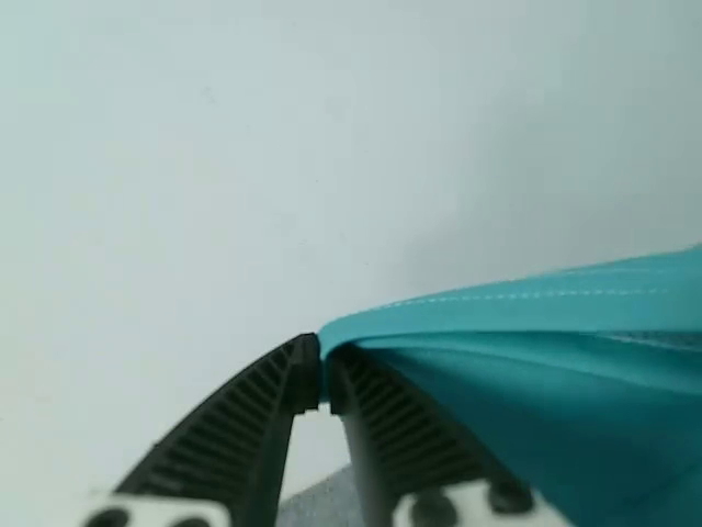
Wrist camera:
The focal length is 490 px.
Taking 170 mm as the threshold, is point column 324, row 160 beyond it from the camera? yes
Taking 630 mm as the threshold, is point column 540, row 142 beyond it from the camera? no
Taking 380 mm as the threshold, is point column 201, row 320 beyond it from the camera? no
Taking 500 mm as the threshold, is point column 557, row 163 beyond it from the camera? no
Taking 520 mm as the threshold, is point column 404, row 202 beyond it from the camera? no
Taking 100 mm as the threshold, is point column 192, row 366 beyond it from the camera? yes
